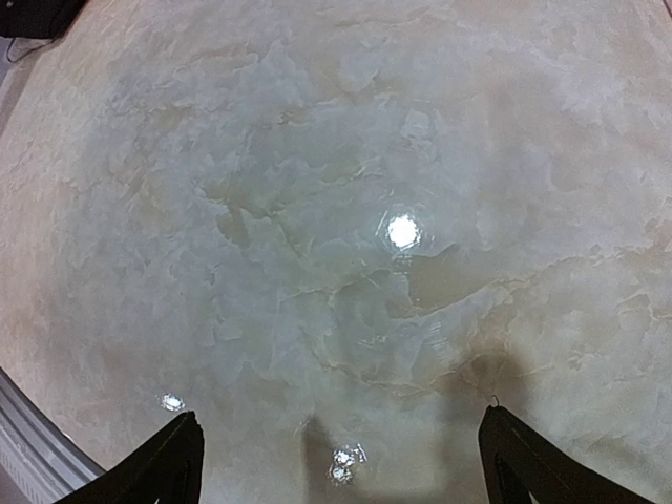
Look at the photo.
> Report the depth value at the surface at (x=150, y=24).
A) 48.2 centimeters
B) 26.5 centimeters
B)
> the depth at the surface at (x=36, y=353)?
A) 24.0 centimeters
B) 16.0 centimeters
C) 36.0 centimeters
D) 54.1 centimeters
A)
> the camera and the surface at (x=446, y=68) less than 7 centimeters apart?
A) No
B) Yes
A)
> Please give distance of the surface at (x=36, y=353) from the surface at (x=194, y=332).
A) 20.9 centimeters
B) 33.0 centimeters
A)
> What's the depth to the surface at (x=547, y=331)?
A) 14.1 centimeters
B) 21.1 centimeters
A)
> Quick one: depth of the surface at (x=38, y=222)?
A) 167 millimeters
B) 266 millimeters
B)
